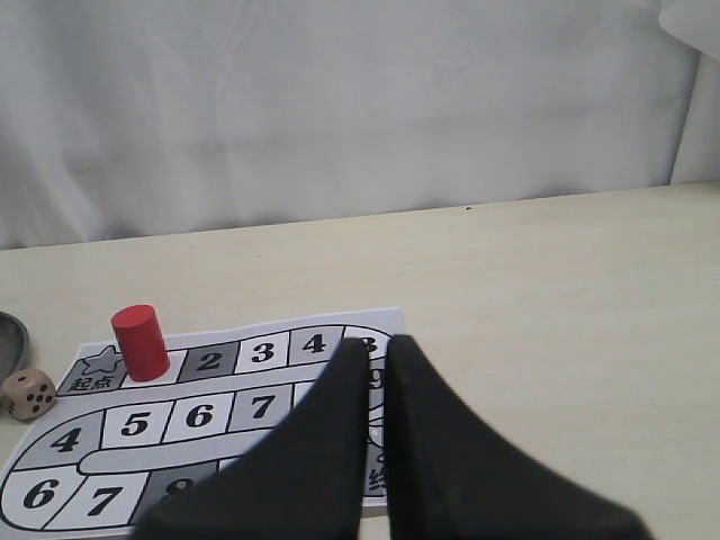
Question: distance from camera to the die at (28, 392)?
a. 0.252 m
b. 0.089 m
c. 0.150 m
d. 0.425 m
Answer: d

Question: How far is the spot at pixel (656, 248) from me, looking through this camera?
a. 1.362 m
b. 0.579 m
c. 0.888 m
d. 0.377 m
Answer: b

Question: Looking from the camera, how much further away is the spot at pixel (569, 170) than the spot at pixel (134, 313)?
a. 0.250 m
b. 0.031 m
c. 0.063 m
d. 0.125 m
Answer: a

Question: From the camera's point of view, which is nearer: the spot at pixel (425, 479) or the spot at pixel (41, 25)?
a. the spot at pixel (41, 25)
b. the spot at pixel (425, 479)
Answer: b

